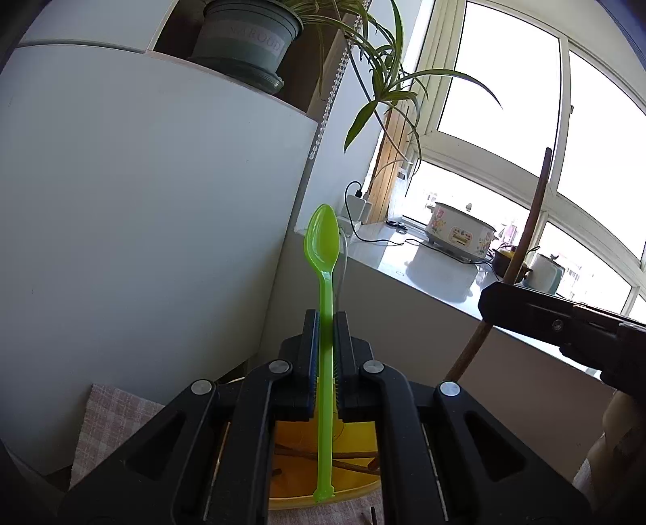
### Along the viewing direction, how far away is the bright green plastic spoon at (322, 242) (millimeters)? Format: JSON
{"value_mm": 142}

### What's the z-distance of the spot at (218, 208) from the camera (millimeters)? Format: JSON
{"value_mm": 285}

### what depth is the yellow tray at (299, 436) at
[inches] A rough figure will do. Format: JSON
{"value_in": 8}

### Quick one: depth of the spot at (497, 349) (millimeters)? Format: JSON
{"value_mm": 311}

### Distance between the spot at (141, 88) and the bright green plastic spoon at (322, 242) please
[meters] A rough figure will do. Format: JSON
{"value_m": 0.20}

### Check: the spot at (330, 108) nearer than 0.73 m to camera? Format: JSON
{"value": true}

